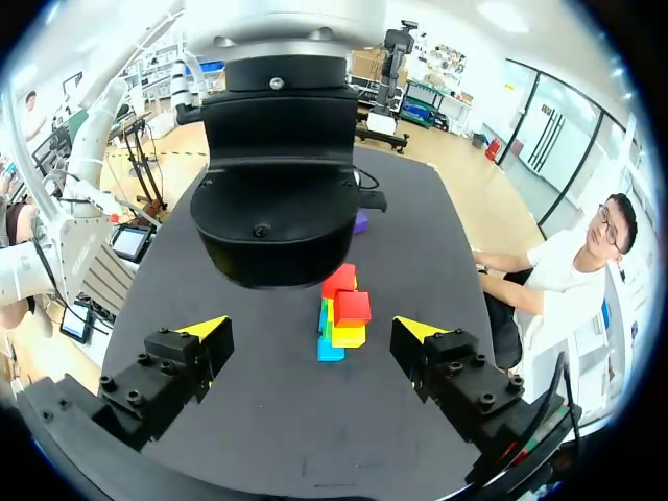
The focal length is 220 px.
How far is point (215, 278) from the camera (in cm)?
32.3
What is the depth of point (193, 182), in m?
0.457
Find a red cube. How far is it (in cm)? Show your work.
Location: (351, 305)
Endpoints: (334, 309), (370, 309)
Size in the image = 370 - 334 = 36 px
Actual size ~ 3.4 cm
Depth = focal length * actual size / size in the image = 220 * 3.4 / 36 = 20.8 cm
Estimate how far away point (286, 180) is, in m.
0.086
